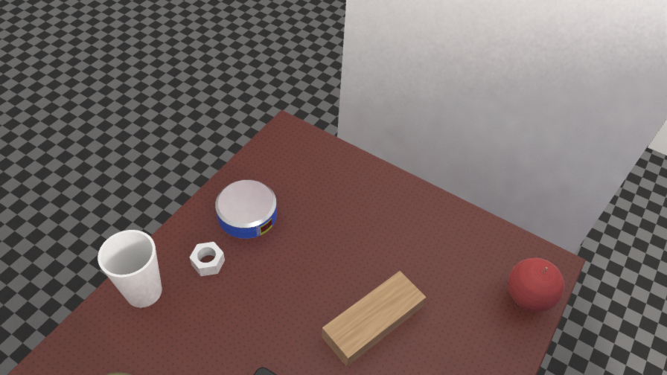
Query: Find the depth of the cup at column 129, row 260. Report lengths in mm.
Result: 732
Query: How far is the spot at pixel column 94, row 276 from the cup at column 129, row 260? Report lengths in mm.
Result: 850
Query: Work out how far the spot at pixel column 217, row 206 is from the camera's viewpoint. Report lengths in mm.
Result: 803
Query: How far is the spot at pixel column 451, row 191 from where the picture was taken? Report lengths in mm.
Result: 1207
Query: From where this photo was taken, how far away is the block at column 373, row 318? Report lengths in mm.
Result: 715
Query: Which one is closer up, the spot at pixel column 554, row 4 or the spot at pixel column 145, row 225?
Result: spot at pixel column 554, row 4
Query: What's the camera's distance to the can at column 246, row 209? Report lengths in mm.
Result: 801
Query: camera to the nut at column 205, row 251 distance pls
Report lengths in mm.
Result: 785
